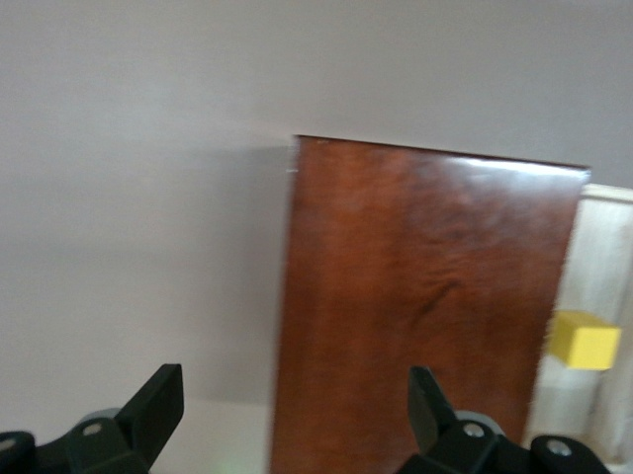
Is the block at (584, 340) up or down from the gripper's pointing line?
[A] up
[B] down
[B]
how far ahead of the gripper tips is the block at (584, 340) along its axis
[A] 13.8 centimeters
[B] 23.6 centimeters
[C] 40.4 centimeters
[B]
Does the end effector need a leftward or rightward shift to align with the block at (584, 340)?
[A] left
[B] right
[B]
